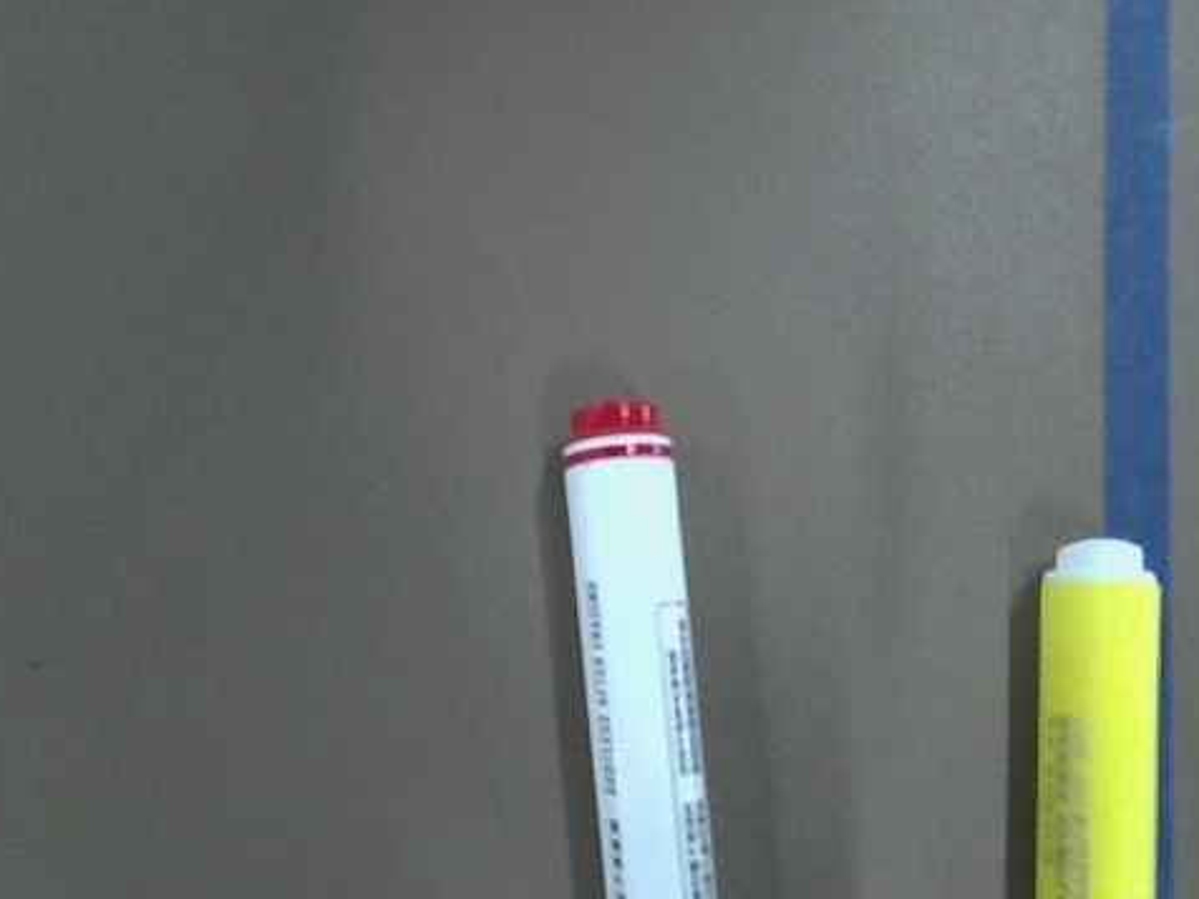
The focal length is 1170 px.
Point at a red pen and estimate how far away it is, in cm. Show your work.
Position in the image: (648, 759)
Endpoints: (595, 788), (703, 777)
Apparent size = sqrt((703 - 595)^2 + (788 - 777)^2) = 109 px
Real size: about 1.5 cm
Depth = focal length * real size / apparent size = 1170 * 1.5 / 109 = 16.1 cm
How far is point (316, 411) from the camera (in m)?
0.175
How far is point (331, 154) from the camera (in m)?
0.178
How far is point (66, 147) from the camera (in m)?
0.177
